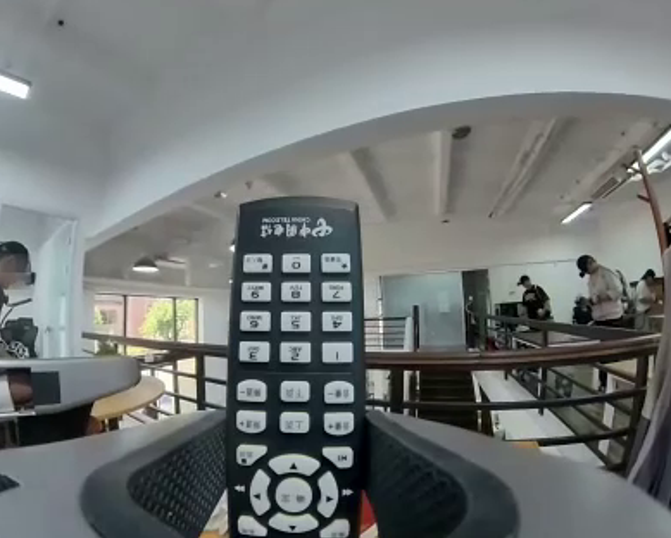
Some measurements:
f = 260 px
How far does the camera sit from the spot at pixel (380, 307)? The spot at pixel (380, 307) sits about 704.6 cm away.
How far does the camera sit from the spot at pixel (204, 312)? The spot at pixel (204, 312) sits about 685.5 cm away.
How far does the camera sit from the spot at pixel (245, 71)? The spot at pixel (245, 71) sits about 165.6 cm away.
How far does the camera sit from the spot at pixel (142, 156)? The spot at pixel (142, 156) sits about 203.3 cm away.
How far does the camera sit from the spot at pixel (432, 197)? The spot at pixel (432, 197) sits about 556.5 cm away.
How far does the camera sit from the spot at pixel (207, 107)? The spot at pixel (207, 107) sits about 174.6 cm away.
